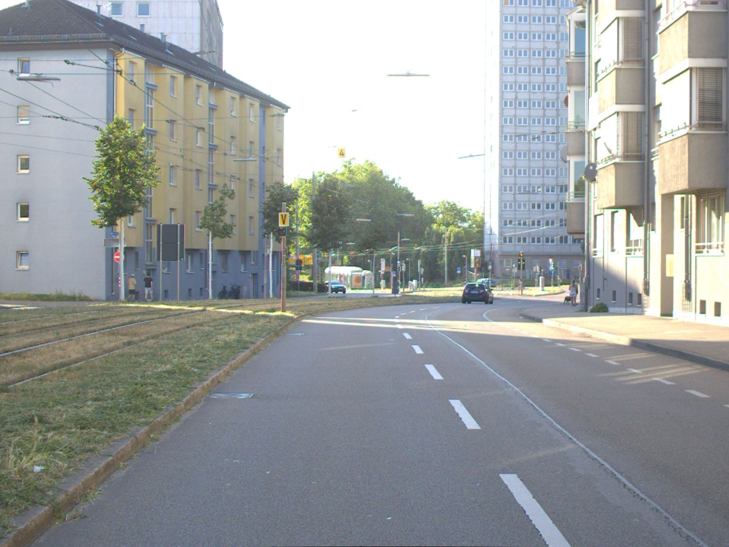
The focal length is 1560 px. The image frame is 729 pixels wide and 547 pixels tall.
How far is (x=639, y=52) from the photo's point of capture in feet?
149

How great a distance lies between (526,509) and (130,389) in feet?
26.7

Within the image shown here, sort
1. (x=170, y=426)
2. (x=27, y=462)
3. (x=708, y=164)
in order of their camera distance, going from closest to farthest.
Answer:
(x=27, y=462) < (x=170, y=426) < (x=708, y=164)

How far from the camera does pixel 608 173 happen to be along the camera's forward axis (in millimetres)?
53934

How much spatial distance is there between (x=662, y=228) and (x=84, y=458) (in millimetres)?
35073

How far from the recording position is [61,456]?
11.2 metres

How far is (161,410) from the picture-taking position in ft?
47.6

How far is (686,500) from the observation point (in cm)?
1003

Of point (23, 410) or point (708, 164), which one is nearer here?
point (23, 410)

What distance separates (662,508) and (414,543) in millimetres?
1953

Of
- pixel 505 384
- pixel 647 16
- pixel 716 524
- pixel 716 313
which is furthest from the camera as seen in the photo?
pixel 647 16

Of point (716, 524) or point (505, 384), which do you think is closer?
point (716, 524)

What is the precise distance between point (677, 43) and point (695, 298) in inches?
259

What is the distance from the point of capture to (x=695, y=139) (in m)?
35.5

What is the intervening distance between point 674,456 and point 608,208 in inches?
1730

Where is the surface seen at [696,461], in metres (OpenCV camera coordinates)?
(2.59, 1.45, 12.14)

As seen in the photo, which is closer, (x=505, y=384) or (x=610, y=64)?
(x=505, y=384)

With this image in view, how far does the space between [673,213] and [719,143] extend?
827cm

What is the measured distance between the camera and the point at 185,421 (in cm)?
1461

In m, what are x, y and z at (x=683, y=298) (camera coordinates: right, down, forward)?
(8.76, 0.68, 42.74)

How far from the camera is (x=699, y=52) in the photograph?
35323mm

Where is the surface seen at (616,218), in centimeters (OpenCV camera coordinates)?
(867, -187, 5356)

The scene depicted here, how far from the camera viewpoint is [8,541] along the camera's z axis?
7818mm
